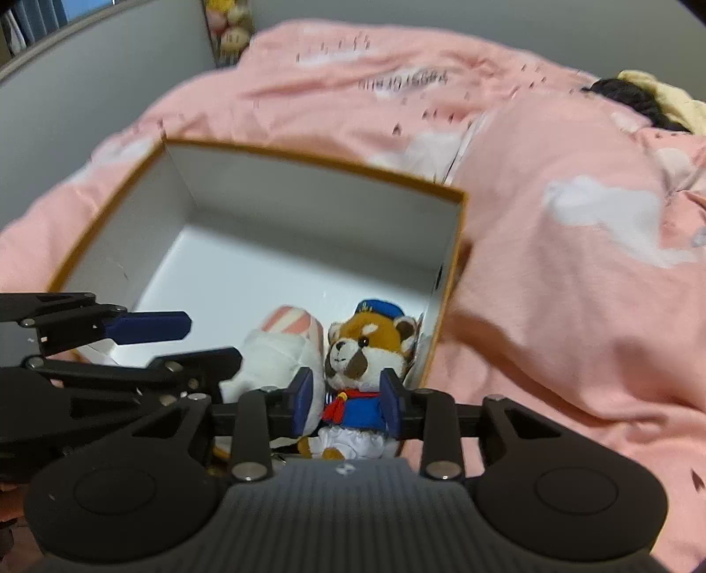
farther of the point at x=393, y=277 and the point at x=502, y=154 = The point at x=393, y=277
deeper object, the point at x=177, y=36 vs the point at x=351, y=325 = The point at x=177, y=36
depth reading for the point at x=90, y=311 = 14.0 cm
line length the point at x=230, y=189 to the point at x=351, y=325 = 19.7 cm
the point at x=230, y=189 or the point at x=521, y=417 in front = The point at x=521, y=417
